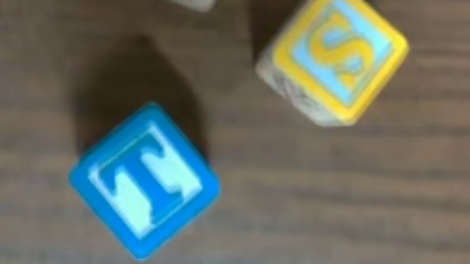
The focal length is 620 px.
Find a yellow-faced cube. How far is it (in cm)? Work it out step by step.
Position in the image: (329, 64)
Opposite edges: (291, 21), (377, 91)
Size in the image = sqrt((377 - 291)^2 + (91 - 21)^2) = 111 px
True size: about 3.1 cm
Distance from the camera = focal length * true size / size in the image = 620 * 3.1 / 111 = 17.3 cm
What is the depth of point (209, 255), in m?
0.199
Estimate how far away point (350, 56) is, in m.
0.174
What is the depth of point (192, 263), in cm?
19.9
